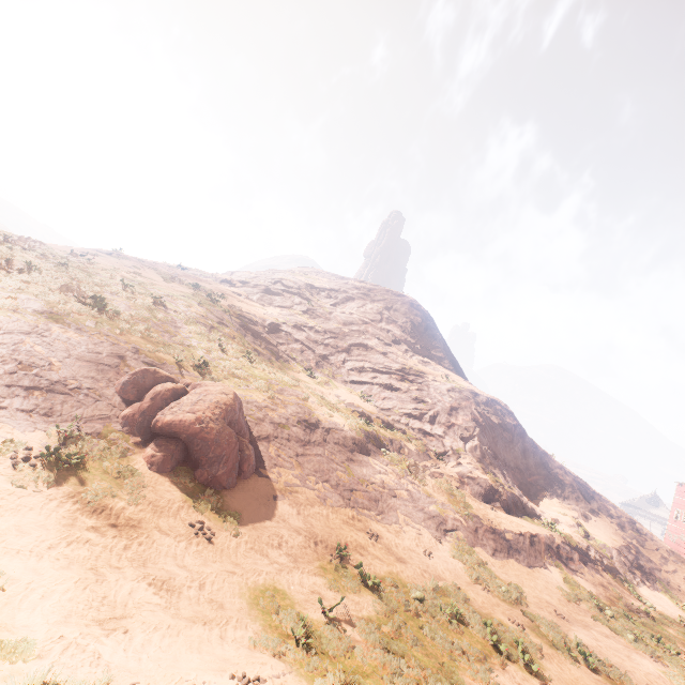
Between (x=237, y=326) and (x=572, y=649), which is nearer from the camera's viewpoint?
(x=572, y=649)

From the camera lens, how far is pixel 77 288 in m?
17.3

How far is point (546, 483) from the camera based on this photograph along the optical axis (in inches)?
1240

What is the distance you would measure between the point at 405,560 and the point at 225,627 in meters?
8.20

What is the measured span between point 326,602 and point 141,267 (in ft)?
91.9

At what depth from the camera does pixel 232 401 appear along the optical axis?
13.2 meters

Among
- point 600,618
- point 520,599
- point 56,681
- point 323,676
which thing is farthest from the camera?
point 600,618

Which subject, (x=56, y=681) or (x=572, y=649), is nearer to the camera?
(x=56, y=681)

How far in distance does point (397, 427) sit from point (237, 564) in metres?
17.2

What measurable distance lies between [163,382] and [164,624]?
876cm

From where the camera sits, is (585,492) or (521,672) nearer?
(521,672)

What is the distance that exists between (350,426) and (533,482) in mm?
22401

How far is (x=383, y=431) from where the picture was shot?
72.3 feet

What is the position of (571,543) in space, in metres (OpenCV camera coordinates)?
(14.53, 12.76, 21.78)

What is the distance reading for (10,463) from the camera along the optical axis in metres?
8.55

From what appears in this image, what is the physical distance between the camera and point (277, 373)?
827 inches

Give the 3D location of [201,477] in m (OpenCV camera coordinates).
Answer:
(-4.62, 4.45, 11.25)

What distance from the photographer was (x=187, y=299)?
23500mm

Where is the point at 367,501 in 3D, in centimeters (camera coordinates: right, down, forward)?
(113, 717, 1545)

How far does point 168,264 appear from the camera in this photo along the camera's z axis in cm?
3512

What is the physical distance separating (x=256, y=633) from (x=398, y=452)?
1536cm

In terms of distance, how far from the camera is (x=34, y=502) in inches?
312

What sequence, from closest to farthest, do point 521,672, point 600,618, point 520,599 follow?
point 521,672
point 520,599
point 600,618
